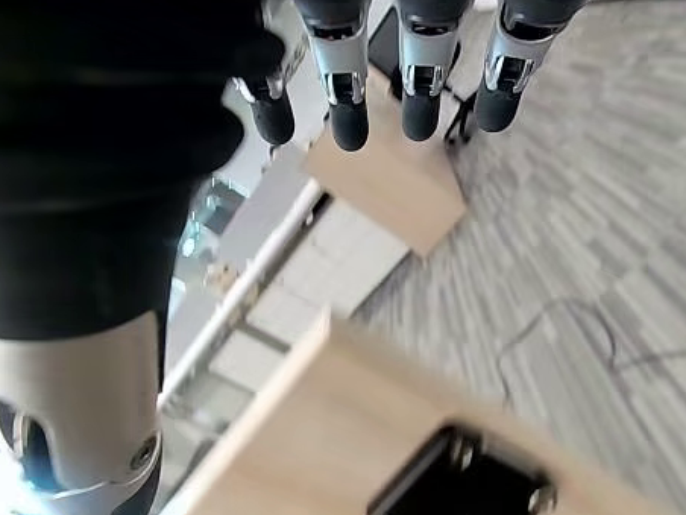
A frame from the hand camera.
- For this image, determine the depth of the spot at (501, 379). [inches]
- 55.8 inches
- does the spot at (673, 73) sit closer to the lens than the spot at (116, 199) does
True or false?
- false
- From the spot at (116, 199), how far is the spot at (501, 379)? [inches]
- 58.3 inches
- Say which is nearer to the lens: the spot at (242, 464) or the spot at (158, 233).
- the spot at (158, 233)
- What's the camera depth reading for the spot at (427, 47)? [inches]
- 6.0 inches
- what is distance between the spot at (427, 47) and the spot at (41, 240)
[inches]
- 5.0 inches
